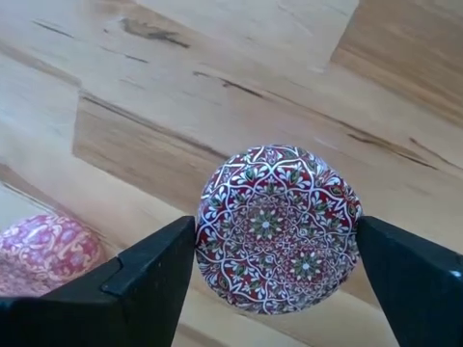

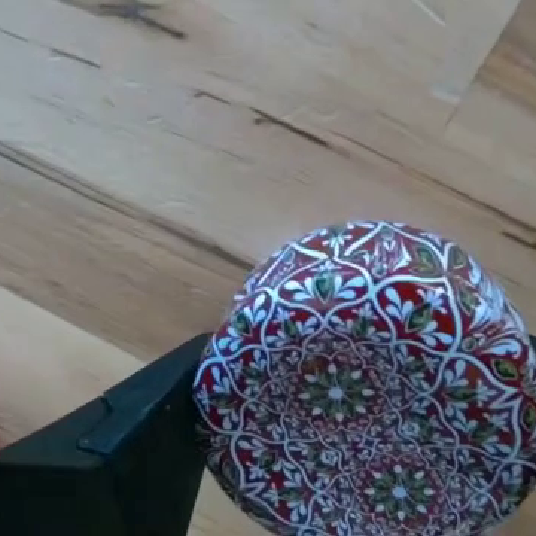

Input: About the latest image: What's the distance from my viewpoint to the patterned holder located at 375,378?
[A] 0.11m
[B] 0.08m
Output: [B]
